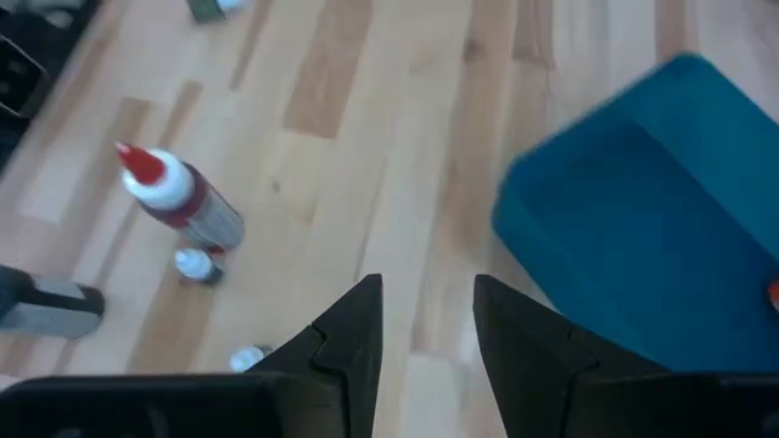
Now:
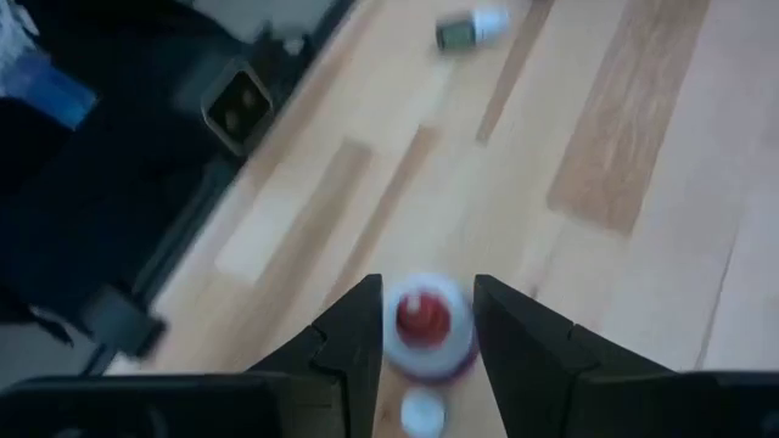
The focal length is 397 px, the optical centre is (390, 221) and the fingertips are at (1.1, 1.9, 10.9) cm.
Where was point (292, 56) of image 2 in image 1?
[61, 30]
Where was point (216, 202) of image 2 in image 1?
[6, 162]
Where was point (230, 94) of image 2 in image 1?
out of view
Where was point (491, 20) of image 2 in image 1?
out of view
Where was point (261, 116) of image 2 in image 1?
[35, 83]
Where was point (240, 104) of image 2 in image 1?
[8, 72]
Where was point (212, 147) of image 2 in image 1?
out of view
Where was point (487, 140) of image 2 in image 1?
[238, 87]
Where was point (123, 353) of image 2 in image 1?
out of view
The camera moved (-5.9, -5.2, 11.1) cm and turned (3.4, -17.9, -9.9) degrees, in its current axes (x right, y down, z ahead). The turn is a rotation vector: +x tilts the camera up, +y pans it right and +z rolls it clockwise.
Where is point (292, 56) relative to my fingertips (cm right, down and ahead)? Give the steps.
Same point in image 1: (61, 30)
Lens distortion: small, but the shift is too small to rely on once the turn is undone
Depth ≈ 29.1 cm
Right of the camera = (x − centre x) × depth / focal length = (292 − 390) × 29.1 / 397 = -7.2 cm
Down from the camera = (y − centre y) × depth / focal length = (56 − 221) × 29.1 / 397 = -12.1 cm
Offset = (right, down, depth) − fingertips = (-7.2, -12.1, 29.1) − (1.1, 1.9, 10.9) = (-8.3, -14.0, 18.2) cm
Between the fingers? no
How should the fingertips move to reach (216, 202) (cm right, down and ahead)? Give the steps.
Same point in image 1: (6, 162)
Lens distortion: small
Corrected for the turn = (6, 162) rotated by (-3.4, 17.9, 9.9) degrees = (207, 153)
Shift in y = 153 − 202 = -49 px
Pixels from centre = 153 − 221 = -68 px
Depth = (focal length × move down − pixels from centre × move ahead) / shift = (397 × (-5.2) − (-68) × 11.1) / (-49) = (-2064.4 − (-754.8)) / (-49) = -1309.6 / (-49) = 26.7 cm
Right of the camera = (x − centre x) × depth / focal length = (216 − 390) × 26.7 / 397 = -11.7 cm
Down from the camera = (y − centre y) × depth / focal length = (202 − 221) × 26.7 / 397 = -1.3 cm
Offset = (right, down, depth) − fingertips = (-11.7, -1.3, 26.7) − (1.1, 1.9, 10.9) = (-12.8, -3.2, 15.8) cm
Between the fingers? no
